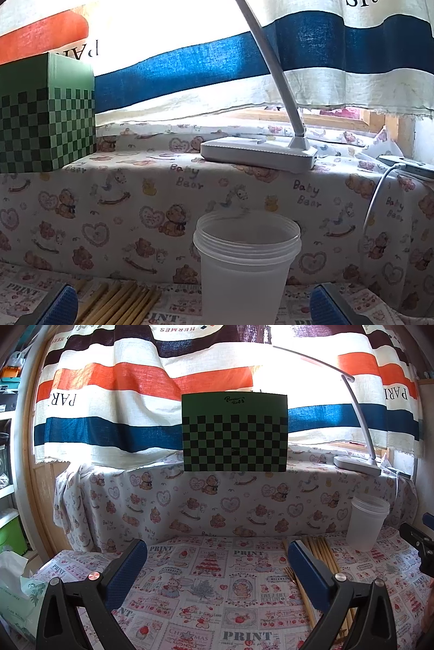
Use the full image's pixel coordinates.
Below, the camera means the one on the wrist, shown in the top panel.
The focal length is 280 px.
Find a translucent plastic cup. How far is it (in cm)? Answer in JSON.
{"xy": [246, 273], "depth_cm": 21.4}
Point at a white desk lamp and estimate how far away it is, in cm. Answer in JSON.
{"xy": [258, 149], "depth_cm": 28.5}
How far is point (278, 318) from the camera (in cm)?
27.1
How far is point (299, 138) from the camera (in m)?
0.285
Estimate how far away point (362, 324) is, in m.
0.073
